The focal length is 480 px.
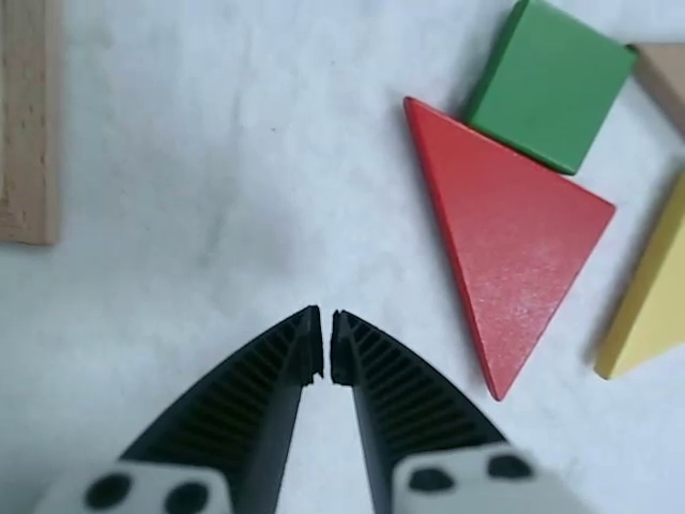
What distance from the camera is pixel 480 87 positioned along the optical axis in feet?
0.430

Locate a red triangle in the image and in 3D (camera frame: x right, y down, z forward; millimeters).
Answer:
[508, 257], at (45, 0, 140)

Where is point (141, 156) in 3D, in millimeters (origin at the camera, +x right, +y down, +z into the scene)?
(-59, -28, 135)

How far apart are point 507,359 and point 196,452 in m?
0.099

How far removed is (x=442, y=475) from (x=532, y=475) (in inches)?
0.52

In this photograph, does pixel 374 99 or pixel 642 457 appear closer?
pixel 374 99

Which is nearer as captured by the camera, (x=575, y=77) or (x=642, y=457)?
(x=575, y=77)

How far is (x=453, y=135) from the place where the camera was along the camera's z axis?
0.131 metres

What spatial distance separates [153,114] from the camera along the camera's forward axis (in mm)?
132

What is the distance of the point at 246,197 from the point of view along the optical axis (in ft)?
0.458

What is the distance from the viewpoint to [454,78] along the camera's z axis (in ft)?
0.452

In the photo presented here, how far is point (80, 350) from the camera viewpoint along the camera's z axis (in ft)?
0.477

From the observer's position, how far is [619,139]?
0.479ft

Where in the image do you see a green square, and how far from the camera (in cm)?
[548, 86], 12.9 cm

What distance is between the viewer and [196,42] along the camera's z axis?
130 millimetres

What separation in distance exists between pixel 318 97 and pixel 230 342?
77mm

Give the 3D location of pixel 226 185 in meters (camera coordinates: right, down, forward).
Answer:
(-0.036, -0.021, 0.139)

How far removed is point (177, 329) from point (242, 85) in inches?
2.92

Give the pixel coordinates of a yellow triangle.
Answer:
(653,300)
